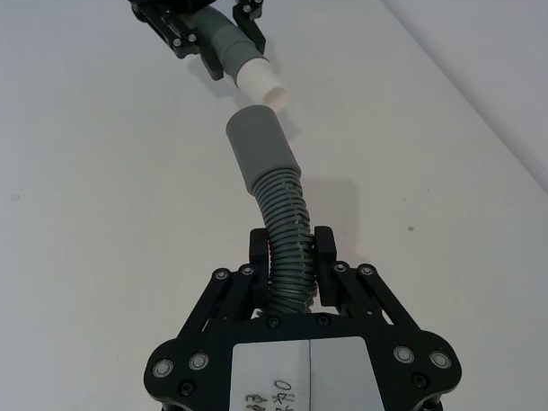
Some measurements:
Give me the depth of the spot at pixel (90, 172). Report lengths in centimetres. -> 32.9cm
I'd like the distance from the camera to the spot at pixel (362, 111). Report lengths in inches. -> 14.9in
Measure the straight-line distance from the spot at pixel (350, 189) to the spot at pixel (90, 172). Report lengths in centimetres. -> 24.4cm
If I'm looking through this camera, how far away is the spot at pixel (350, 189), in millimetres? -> 332mm
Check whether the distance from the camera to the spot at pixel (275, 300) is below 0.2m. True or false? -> true
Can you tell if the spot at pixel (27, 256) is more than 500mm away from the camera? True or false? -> false
